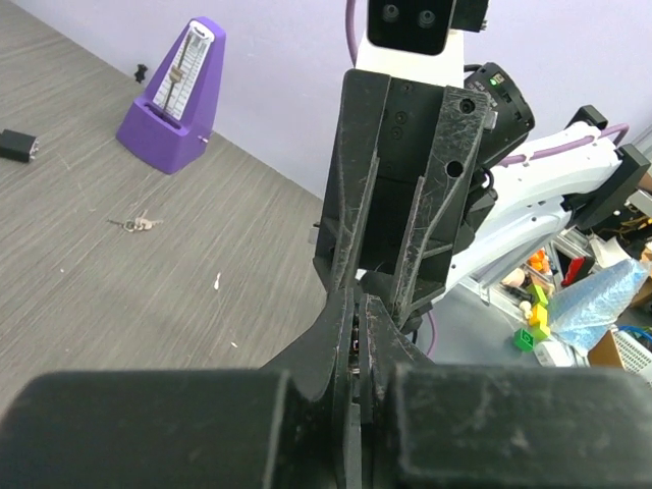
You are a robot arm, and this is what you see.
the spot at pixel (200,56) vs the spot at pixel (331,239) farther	the spot at pixel (200,56)
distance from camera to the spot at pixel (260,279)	605 millimetres
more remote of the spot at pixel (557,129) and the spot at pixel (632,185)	the spot at pixel (557,129)
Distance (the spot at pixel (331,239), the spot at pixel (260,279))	391 millimetres
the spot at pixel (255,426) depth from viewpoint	32 millimetres
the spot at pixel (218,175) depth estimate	699 millimetres
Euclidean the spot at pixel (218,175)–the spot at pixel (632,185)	560 millimetres
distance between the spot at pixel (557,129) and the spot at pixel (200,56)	552 millimetres
